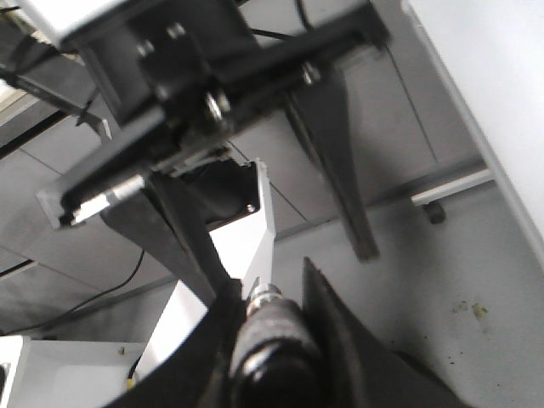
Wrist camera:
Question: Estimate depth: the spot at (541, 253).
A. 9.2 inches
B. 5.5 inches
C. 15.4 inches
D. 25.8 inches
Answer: C

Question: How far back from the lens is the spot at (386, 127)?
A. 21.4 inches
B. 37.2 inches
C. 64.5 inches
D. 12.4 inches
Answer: B

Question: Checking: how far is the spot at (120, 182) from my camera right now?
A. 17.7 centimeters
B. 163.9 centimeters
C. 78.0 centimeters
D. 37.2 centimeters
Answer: A

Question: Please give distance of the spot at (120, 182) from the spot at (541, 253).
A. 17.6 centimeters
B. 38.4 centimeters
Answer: B

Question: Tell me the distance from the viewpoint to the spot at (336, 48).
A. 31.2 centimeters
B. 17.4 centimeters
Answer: B

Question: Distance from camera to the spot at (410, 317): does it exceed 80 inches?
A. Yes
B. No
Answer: B

